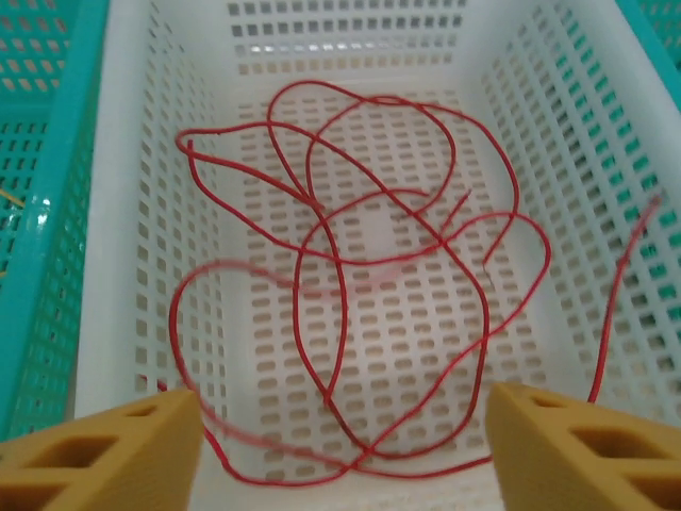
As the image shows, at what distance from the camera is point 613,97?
0.718 feet

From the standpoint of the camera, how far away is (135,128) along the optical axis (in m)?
0.186

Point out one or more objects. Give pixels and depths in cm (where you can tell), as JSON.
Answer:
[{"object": "red cable", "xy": [338, 279]}, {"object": "white basket", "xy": [160, 213], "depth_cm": 19.2}]

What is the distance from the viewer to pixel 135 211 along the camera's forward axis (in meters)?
0.172

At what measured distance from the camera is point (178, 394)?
0.087 metres

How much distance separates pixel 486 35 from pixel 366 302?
0.211m

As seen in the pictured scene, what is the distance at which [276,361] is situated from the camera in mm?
238

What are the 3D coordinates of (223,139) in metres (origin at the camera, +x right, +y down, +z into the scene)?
(-0.077, -0.078, 0.285)

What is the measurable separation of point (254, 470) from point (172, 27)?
0.834 feet

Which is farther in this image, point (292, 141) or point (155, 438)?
point (292, 141)

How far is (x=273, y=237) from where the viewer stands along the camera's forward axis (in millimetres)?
265

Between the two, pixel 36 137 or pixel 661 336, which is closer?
pixel 661 336

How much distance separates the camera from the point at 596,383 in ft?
0.732

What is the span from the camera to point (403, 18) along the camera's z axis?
29.5 centimetres

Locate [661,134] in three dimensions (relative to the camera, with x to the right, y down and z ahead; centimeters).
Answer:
(15.7, -5.7, 19.8)

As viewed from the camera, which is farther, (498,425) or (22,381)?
(22,381)

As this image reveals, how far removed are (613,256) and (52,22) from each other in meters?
0.357

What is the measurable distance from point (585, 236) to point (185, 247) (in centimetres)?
22.0
